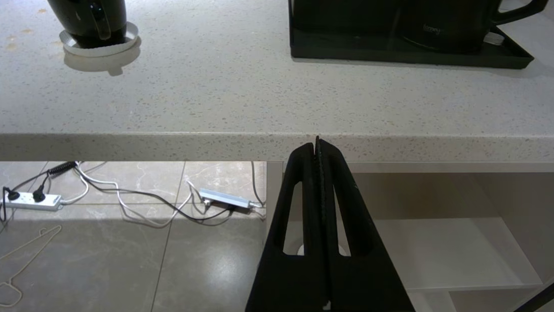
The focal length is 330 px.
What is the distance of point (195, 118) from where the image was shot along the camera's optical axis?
33.0cm

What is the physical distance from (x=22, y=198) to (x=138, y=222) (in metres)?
0.503

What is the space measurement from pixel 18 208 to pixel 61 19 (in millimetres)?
1229

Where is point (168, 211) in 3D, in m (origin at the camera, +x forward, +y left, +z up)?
(1.300, 0.432, -0.223)

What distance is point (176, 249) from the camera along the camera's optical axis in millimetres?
1191

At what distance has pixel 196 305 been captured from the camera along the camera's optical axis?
1.059 meters

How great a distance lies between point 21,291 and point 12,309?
0.058 meters

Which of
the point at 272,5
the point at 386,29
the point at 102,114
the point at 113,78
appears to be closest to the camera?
the point at 102,114

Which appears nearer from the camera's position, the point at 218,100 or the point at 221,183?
the point at 218,100

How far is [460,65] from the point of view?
41.8cm

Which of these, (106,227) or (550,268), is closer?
(550,268)

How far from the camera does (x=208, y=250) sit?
3.911ft

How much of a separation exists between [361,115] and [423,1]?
0.243 meters

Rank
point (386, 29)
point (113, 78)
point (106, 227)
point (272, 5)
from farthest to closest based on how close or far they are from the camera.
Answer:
point (106, 227)
point (272, 5)
point (386, 29)
point (113, 78)

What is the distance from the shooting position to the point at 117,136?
0.305m

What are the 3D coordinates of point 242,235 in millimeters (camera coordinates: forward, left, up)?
(1235, 133, -303)

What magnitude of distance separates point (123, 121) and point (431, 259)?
0.570 m

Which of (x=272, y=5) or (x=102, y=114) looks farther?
(x=272, y=5)

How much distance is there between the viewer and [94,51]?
418 mm

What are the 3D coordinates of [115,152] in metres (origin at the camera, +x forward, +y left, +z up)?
(0.312, 0.154, 0.003)

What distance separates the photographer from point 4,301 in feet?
3.485

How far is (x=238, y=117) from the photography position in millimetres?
331

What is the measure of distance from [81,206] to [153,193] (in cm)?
28.1
